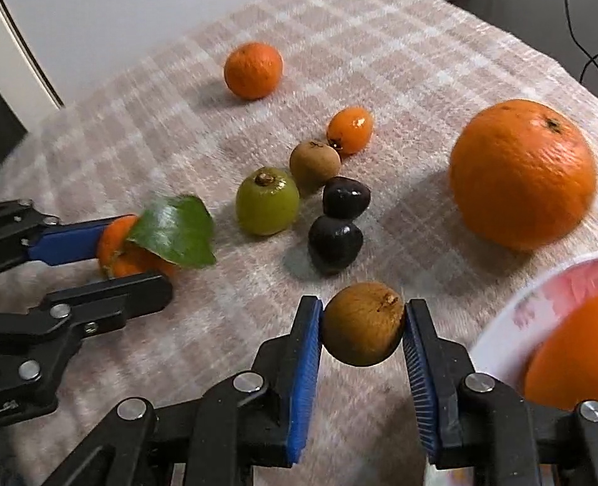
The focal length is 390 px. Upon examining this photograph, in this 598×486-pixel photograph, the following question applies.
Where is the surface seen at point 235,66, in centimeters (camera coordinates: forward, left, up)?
(22.9, 4.4, 11.2)

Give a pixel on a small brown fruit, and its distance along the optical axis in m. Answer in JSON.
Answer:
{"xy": [364, 324], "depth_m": 0.108}

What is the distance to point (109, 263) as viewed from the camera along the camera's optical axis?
0.148 meters

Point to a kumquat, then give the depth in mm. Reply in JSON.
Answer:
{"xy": [349, 127], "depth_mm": 203}

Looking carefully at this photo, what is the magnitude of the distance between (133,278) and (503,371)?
0.482ft

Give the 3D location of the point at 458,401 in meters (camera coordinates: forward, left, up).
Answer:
(0.075, -0.034, -0.036)

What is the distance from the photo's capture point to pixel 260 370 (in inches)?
3.61

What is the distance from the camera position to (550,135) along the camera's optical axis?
0.133 metres

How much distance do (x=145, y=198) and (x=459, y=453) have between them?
0.689 ft

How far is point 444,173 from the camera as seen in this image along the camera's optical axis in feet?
0.652

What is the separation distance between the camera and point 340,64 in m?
0.252

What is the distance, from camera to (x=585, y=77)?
1.308ft

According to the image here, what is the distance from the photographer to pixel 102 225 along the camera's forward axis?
0.166 metres

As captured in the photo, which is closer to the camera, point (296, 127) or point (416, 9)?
point (296, 127)

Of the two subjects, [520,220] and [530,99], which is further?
[530,99]

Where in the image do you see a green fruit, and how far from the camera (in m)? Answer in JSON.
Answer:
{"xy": [268, 200], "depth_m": 0.181}

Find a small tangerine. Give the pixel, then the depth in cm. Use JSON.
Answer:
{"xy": [252, 69], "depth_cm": 22.7}

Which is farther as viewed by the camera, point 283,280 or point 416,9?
point 416,9

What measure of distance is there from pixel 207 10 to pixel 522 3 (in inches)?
18.06

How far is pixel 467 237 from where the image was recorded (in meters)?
0.180

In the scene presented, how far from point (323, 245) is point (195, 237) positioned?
5.8cm
